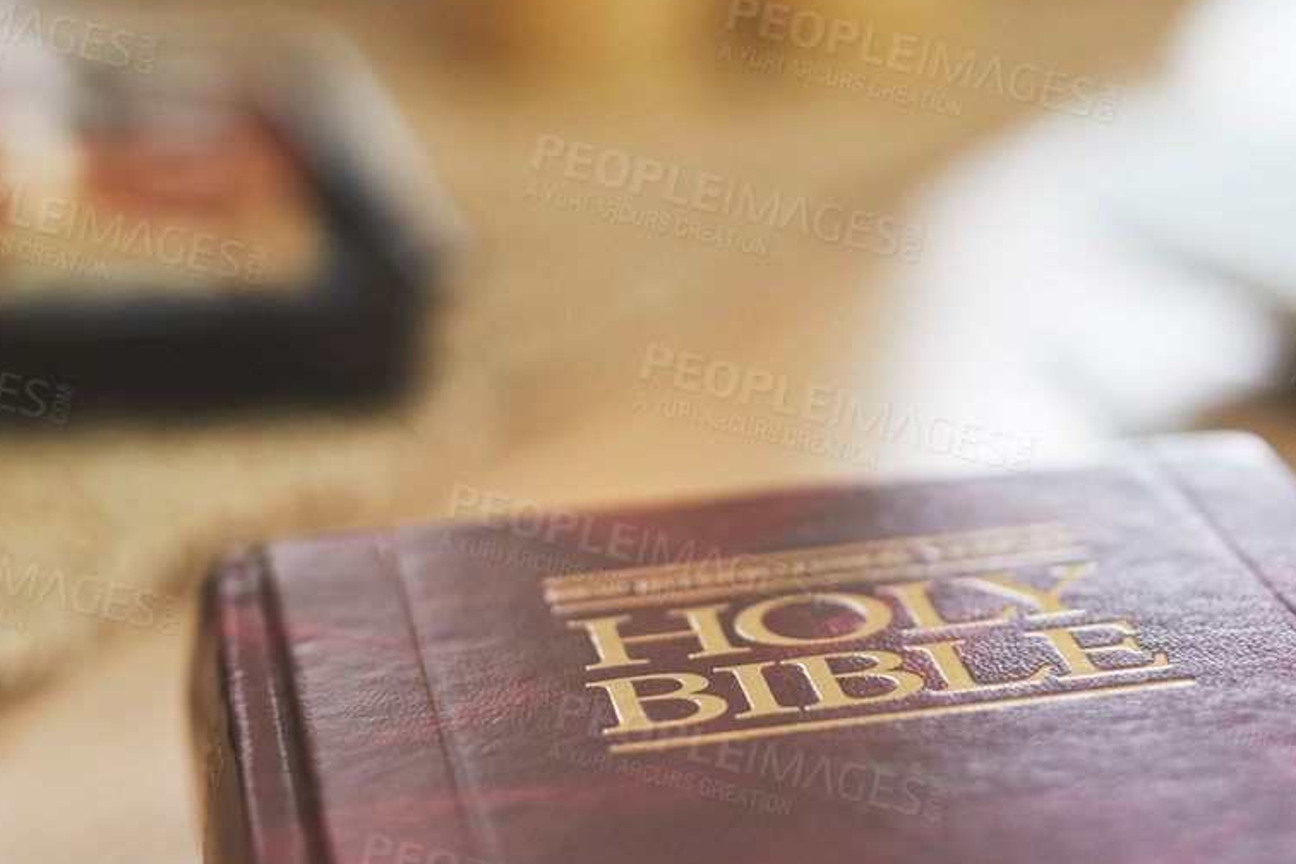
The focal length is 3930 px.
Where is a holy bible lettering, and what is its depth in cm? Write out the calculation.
Position in the image: (854, 636)
Edge pixels: (587, 648), (1163, 648)
Span in pixels = 1163 - 587 = 576 px
True span ≈ 7.9 cm
Depth = focal length · true span / span in pixels = 3930 · 7.9 / 576 = 53.9 cm
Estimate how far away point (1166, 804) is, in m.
0.502
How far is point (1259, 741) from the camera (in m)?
0.512
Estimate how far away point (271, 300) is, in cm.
78.2
